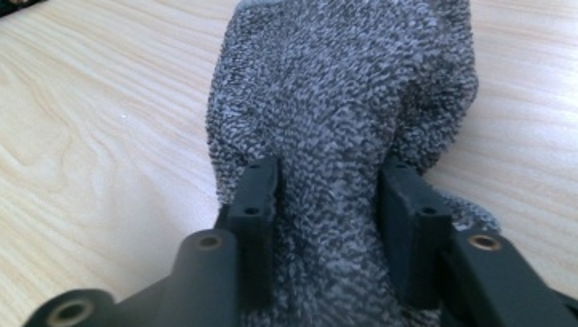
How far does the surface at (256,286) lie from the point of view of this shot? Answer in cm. 7.6 centimeters
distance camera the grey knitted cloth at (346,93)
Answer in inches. 3.6 inches
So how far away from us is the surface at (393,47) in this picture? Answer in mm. 91 millimeters
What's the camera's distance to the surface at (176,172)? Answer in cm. 15.4 centimeters
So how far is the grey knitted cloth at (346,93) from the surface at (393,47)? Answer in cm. 1.7 centimeters
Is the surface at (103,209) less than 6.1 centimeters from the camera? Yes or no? no
